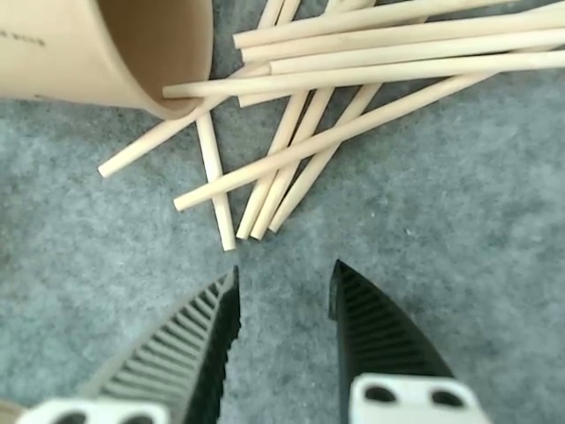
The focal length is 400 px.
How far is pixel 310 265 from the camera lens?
123 mm

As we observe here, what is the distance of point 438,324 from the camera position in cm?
12.2

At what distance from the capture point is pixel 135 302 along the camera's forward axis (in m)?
0.127

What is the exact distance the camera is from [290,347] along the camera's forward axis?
125mm

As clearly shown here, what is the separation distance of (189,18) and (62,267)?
0.285 ft

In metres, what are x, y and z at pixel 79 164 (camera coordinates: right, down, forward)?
(-0.062, -0.013, 0.127)

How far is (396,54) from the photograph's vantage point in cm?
10.9

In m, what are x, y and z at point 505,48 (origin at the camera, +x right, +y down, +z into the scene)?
(0.062, -0.042, 0.107)

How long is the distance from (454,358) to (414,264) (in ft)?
0.101

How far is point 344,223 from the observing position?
0.122 metres

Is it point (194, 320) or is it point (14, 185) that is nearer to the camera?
point (194, 320)

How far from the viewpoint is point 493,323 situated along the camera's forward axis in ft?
0.398

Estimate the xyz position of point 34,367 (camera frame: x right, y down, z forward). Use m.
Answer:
(-0.078, 0.052, 0.131)

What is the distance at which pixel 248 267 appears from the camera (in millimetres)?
124

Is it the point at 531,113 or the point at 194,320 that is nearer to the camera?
the point at 194,320

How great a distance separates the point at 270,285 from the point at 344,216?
3.1cm

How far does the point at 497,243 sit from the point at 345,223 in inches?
1.78

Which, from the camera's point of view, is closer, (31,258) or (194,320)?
(194,320)

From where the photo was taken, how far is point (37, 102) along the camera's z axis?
129 mm

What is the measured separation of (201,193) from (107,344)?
0.194 ft

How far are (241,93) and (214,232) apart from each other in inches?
1.69
